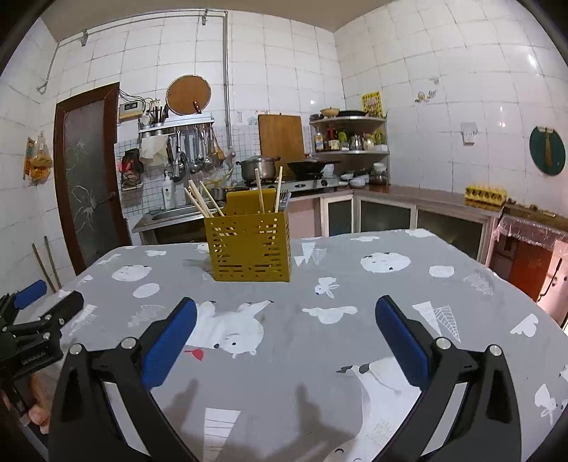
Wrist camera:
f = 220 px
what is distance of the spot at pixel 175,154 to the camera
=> 142.0 centimetres
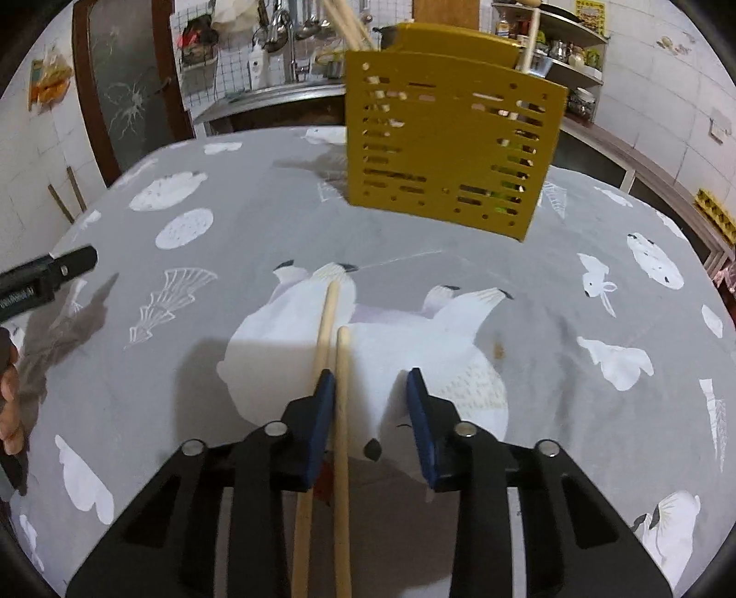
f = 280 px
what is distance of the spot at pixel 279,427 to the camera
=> 7.7 centimetres
